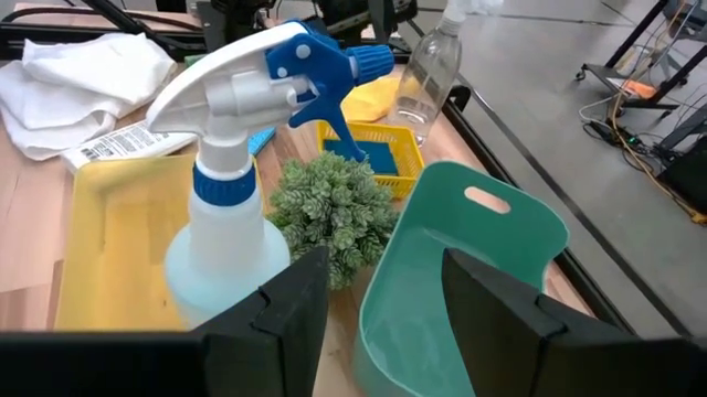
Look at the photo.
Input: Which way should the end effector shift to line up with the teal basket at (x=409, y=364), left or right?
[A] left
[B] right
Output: B
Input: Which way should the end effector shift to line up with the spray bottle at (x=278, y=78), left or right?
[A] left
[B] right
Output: A
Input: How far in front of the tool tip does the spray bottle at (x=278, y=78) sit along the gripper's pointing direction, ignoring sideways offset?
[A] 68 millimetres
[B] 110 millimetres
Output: A
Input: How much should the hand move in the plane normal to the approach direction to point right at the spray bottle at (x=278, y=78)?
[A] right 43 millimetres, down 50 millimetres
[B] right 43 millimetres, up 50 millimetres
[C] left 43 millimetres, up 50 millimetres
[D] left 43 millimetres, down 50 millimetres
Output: C
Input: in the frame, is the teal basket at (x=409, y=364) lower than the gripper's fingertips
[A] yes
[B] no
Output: A
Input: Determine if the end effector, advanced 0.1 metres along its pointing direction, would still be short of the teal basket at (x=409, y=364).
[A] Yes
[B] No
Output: A
